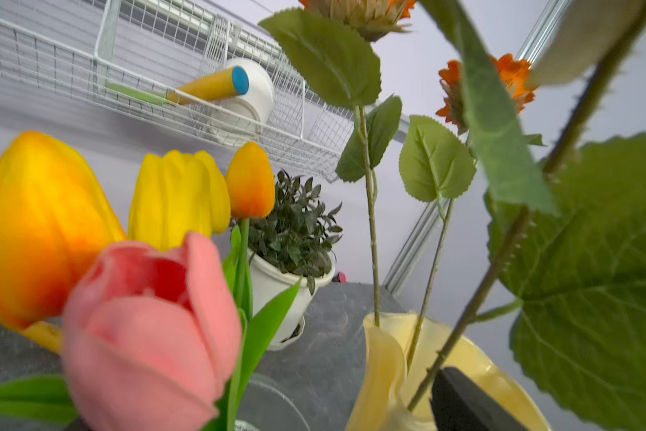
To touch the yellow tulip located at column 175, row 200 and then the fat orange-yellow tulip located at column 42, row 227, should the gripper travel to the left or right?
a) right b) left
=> b)
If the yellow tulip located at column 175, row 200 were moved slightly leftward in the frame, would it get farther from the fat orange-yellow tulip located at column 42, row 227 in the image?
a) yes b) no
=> b)
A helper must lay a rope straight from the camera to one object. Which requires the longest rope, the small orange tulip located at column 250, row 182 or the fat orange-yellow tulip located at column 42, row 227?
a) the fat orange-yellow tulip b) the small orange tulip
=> b)
